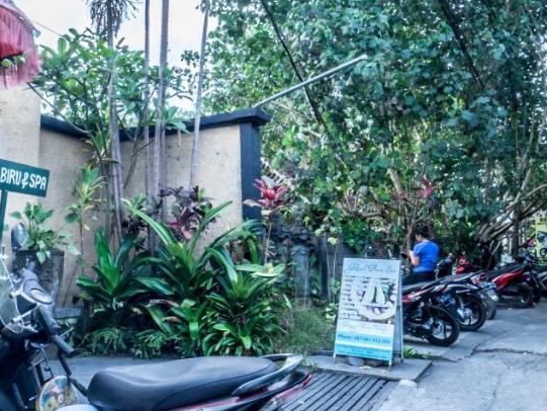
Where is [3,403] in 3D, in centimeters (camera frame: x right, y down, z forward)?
(-111, 81, 234)

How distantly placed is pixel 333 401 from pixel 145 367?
2.40 m

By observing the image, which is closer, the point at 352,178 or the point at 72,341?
the point at 72,341

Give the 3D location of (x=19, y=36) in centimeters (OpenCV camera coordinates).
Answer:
(-196, -130, 445)

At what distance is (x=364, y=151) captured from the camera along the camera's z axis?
26.6ft

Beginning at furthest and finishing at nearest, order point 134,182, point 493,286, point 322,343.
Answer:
point 493,286, point 134,182, point 322,343

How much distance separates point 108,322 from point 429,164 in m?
4.97

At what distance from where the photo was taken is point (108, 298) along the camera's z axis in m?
5.59

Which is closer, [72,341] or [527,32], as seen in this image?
[72,341]

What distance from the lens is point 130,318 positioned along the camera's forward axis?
5.73 m

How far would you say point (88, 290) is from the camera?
5.65 meters

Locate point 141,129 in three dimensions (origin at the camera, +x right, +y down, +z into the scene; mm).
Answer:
(-1594, -914, 6909)

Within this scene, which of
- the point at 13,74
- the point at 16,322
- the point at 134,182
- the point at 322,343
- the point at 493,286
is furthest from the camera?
the point at 493,286

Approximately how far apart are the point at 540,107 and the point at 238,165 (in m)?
6.23

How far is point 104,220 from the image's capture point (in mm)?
6832

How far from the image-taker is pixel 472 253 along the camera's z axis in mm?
11129

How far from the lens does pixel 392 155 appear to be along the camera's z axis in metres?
7.91

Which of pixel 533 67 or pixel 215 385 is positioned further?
pixel 533 67

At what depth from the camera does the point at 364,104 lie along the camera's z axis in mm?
8018

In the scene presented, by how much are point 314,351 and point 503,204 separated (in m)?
6.57

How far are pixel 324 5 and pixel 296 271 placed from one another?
11.7ft

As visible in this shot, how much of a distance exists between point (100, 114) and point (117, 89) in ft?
1.19

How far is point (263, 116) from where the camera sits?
6.95 meters
